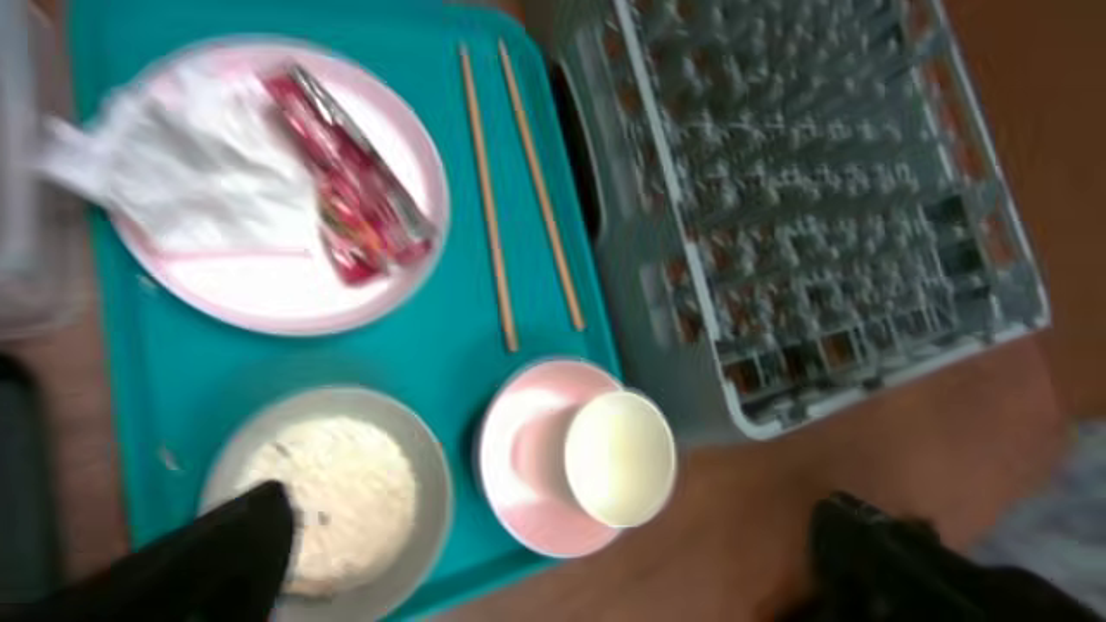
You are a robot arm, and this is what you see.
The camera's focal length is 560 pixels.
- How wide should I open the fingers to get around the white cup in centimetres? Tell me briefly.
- Just about 7.1 centimeters.
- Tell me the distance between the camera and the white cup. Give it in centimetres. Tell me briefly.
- It's roughly 33.6 centimeters from the lens.
